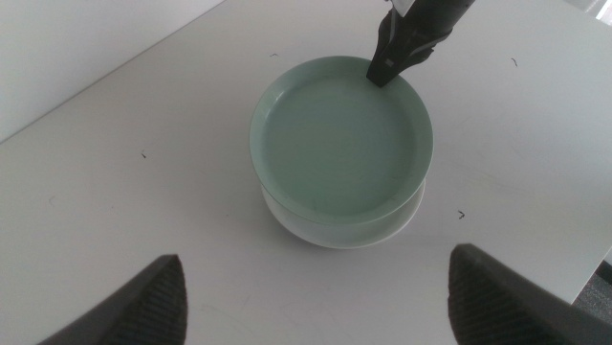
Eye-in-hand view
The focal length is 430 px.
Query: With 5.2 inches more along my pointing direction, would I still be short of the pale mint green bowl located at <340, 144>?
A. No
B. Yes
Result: B
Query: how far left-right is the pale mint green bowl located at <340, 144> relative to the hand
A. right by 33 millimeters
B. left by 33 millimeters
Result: A
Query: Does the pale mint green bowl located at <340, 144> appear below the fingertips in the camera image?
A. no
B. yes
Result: A
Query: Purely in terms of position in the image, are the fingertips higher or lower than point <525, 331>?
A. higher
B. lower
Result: A
